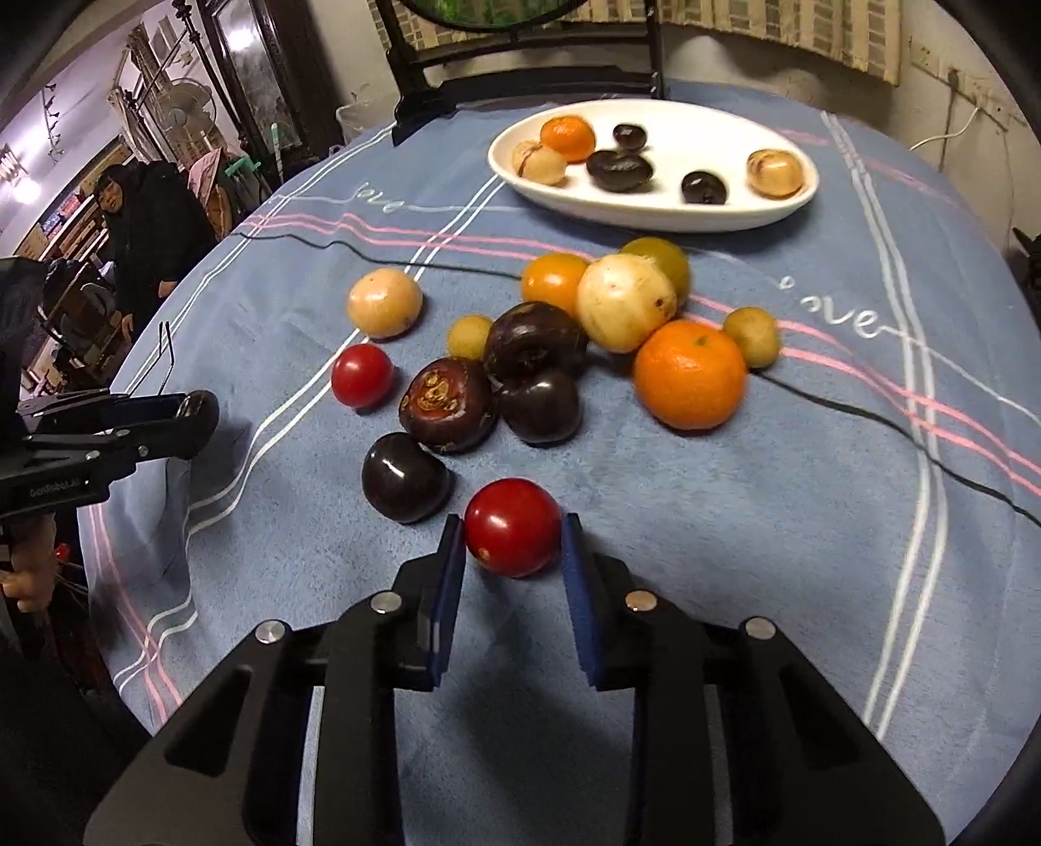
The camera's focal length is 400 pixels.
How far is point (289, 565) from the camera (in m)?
0.147
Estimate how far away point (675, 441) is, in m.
0.148
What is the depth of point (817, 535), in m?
0.112
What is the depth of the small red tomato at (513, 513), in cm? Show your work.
Actual span ~ 3.1 cm
Edges: (513, 478), (513, 578)
Apparent span = 578 - 478 = 100 px
Distance = focal length * actual span / apparent span = 400 * 3.1 / 100 = 12.4 cm
